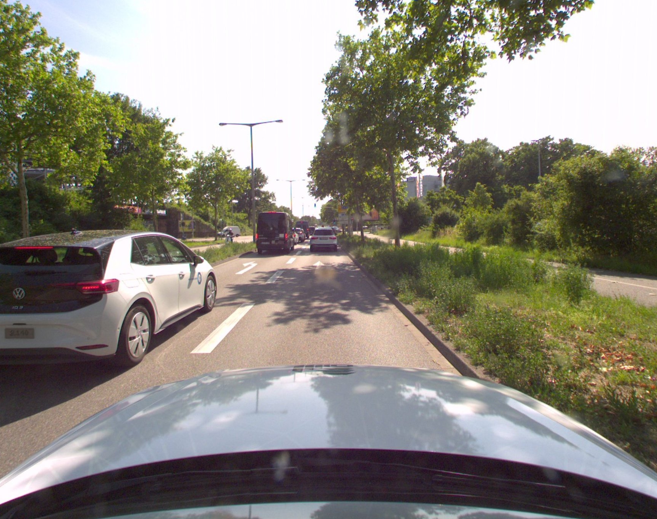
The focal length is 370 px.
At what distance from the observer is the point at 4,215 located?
32.4 metres

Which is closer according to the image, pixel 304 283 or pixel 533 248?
pixel 304 283

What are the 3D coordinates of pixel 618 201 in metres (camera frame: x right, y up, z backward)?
(9.97, 2.01, -13.01)

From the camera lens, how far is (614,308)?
644 centimetres

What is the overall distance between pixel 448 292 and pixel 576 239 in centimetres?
1399

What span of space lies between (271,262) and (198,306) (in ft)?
35.8

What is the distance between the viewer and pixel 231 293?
29.5 ft

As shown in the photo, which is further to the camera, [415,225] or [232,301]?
[415,225]

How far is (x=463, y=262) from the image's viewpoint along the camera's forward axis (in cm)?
1113

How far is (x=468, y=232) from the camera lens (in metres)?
27.8

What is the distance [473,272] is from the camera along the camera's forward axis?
869cm

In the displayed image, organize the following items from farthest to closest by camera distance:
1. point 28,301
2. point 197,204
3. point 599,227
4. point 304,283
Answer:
1. point 197,204
2. point 599,227
3. point 304,283
4. point 28,301

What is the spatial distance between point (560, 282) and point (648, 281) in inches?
193

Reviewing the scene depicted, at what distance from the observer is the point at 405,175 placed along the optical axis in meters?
33.1

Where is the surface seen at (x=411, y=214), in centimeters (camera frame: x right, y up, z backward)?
(1059, 591, -4791)

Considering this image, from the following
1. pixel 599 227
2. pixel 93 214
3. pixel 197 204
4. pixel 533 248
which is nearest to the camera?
pixel 599 227

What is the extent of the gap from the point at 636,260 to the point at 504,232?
10.4 metres

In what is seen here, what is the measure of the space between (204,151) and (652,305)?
4761 cm

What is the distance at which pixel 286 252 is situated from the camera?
24016mm

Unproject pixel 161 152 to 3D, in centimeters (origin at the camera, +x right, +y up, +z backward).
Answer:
(-1327, 835, -2809)

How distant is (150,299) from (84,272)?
1.13m

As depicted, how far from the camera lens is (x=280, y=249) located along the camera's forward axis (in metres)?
21.8

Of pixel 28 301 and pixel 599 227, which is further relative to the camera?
pixel 599 227
